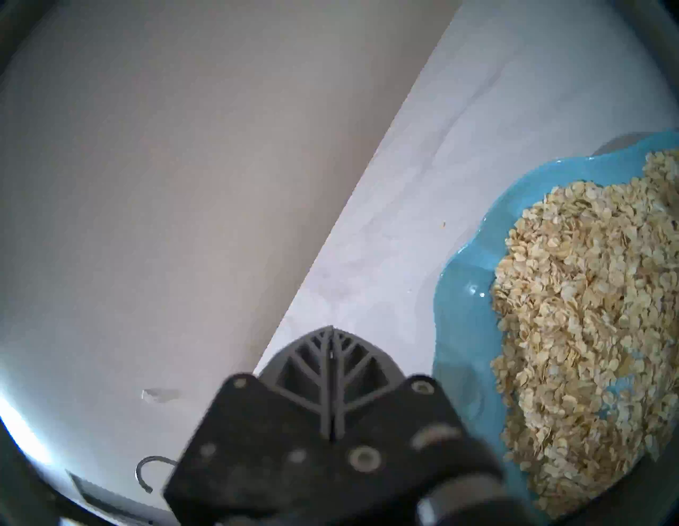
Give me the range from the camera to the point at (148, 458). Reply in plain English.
The camera is 690 mm from the point at (148, 458).
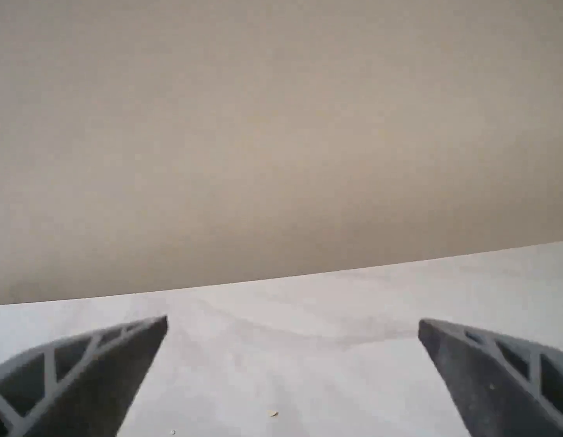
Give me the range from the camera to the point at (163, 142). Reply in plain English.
The camera is 922 mm from the point at (163, 142).
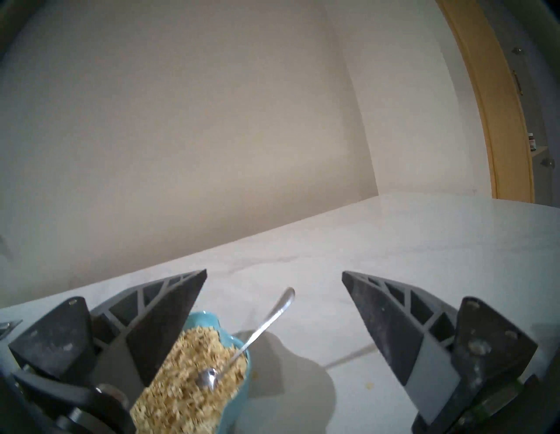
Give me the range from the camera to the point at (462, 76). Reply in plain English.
The camera is 499 mm from the point at (462, 76).
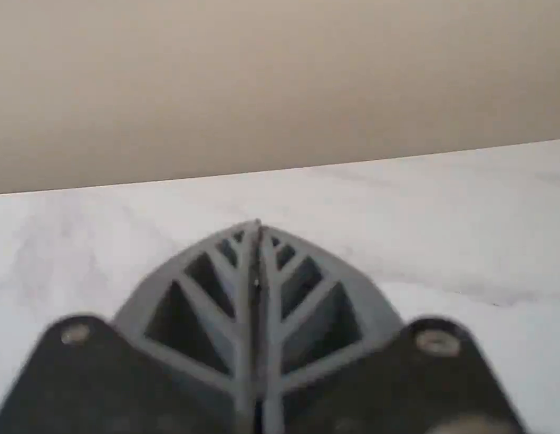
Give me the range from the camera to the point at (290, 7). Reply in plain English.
The camera is 802 mm from the point at (290, 7).
